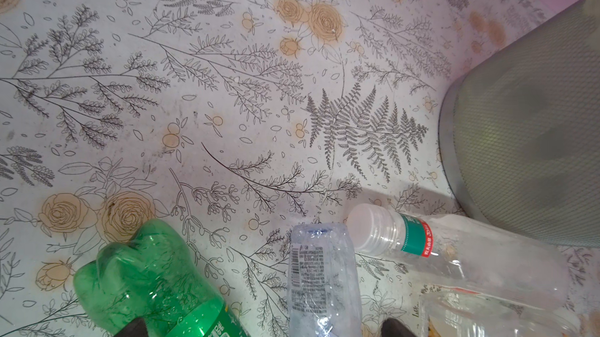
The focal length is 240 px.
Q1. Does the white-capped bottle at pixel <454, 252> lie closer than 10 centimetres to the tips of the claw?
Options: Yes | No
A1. No

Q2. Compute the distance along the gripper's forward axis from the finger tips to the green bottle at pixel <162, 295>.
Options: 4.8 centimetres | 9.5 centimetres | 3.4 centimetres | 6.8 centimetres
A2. 3.4 centimetres

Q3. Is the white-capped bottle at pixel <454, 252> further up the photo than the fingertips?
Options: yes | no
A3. yes

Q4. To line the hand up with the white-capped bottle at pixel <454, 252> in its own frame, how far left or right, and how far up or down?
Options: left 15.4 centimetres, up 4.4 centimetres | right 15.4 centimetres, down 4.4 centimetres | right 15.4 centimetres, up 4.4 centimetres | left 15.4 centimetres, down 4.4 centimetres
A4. right 15.4 centimetres, down 4.4 centimetres

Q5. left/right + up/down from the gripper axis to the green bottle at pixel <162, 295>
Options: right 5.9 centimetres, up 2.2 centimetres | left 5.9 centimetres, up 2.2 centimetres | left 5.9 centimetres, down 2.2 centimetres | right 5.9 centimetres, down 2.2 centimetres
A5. left 5.9 centimetres, down 2.2 centimetres

